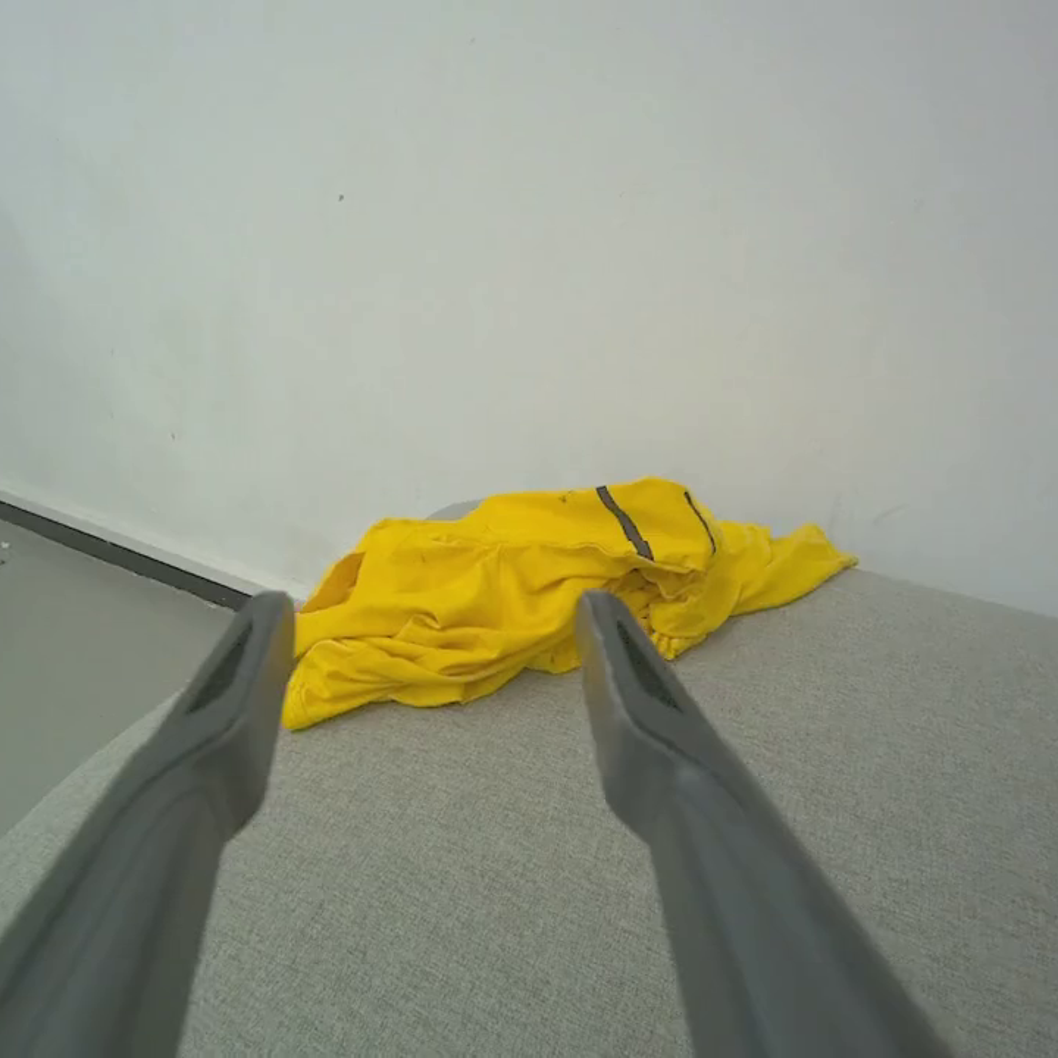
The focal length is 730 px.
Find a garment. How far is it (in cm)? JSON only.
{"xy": [441, 607], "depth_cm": 33.8}
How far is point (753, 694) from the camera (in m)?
0.346
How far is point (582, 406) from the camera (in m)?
0.700
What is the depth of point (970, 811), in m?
0.280
